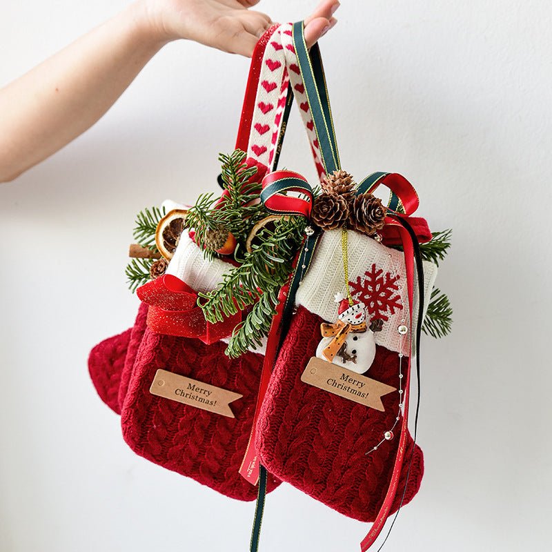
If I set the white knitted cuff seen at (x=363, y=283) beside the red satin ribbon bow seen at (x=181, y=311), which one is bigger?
the white knitted cuff
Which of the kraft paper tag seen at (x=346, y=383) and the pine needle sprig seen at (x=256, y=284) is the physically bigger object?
the pine needle sprig
